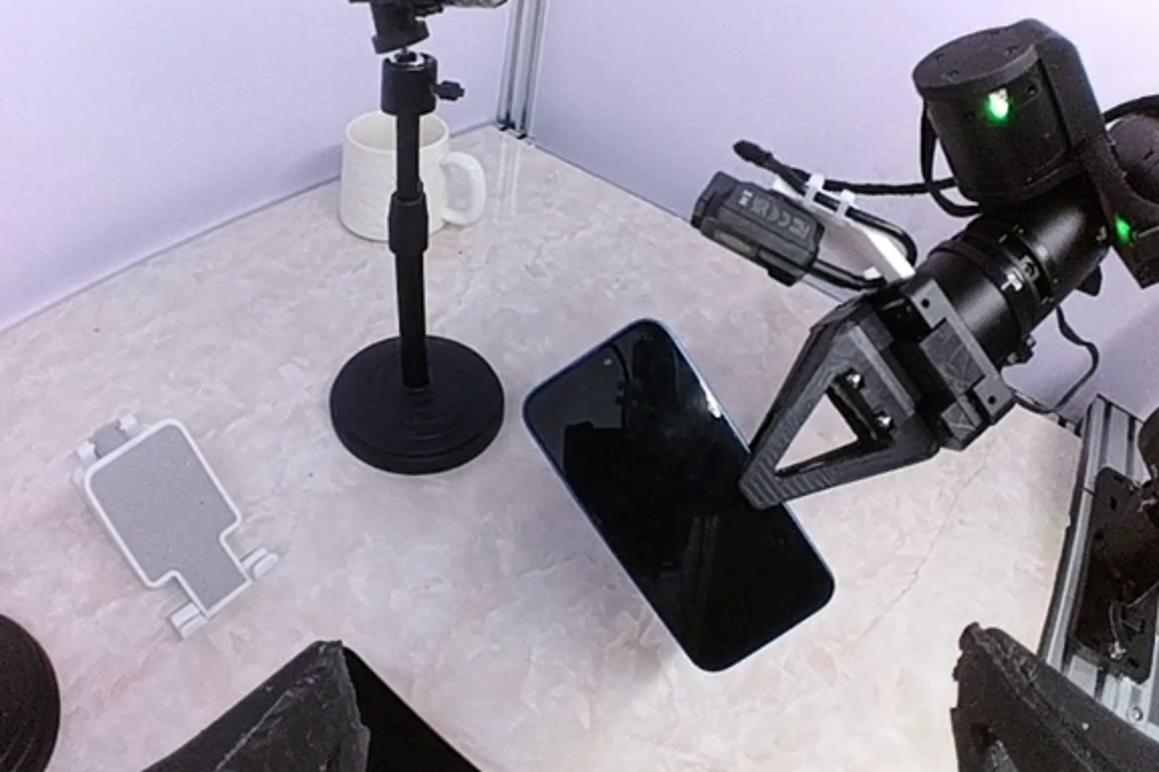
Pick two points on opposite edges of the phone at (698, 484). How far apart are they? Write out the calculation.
True size ≈ 6.7 cm
Opposite edges: (608, 545), (747, 452)
Size in the image = √((747 - 608)² + (545 - 452)²) = 167 px
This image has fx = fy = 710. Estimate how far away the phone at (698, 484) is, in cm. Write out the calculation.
Depth = focal length × true size / size in the image = 710 × 6.7 / 167 = 28.5 cm
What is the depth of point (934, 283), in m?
0.24
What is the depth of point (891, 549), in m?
0.42
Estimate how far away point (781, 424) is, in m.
0.28
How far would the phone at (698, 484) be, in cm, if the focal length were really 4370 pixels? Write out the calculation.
Depth = focal length × true size / size in the image = 4370 × 6.7 / 167 = 175.3 cm
